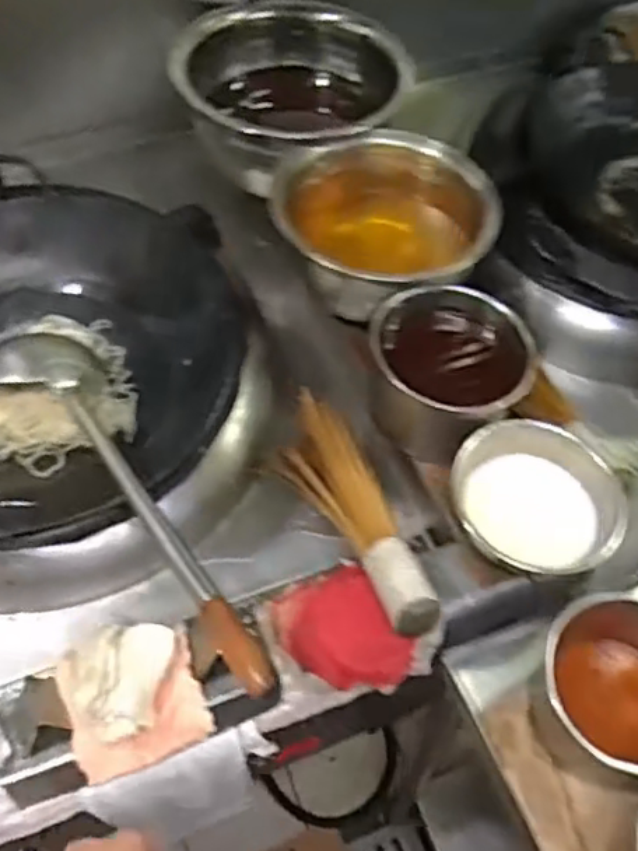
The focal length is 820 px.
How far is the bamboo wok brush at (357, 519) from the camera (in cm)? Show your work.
Edges: (298, 419), (440, 615)
True size parallel to the image plane: about 25.7 cm
Size in the image = sqrt((440 - 298)^2 + (615 - 419)^2) = 242 px
Depth = focal length * true size / size in the image = 820 * 25.7 / 242 = 87.1 cm
